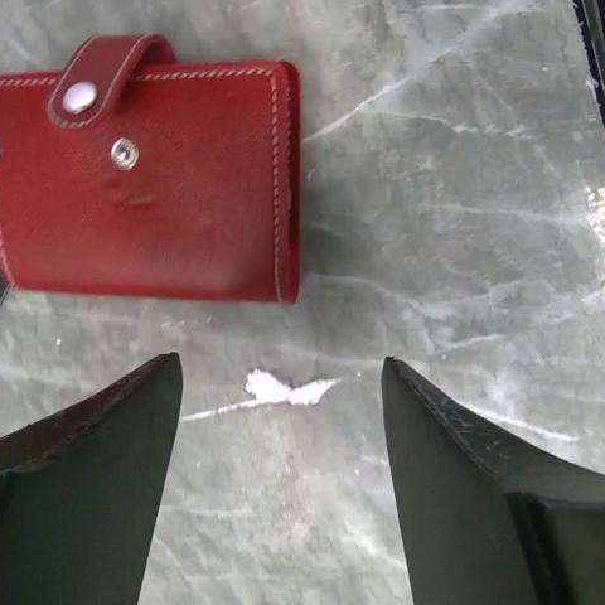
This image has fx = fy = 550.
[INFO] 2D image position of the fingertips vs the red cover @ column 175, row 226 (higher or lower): lower
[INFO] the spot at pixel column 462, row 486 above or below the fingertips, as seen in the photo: below
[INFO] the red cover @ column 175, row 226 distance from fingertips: 6.0 cm
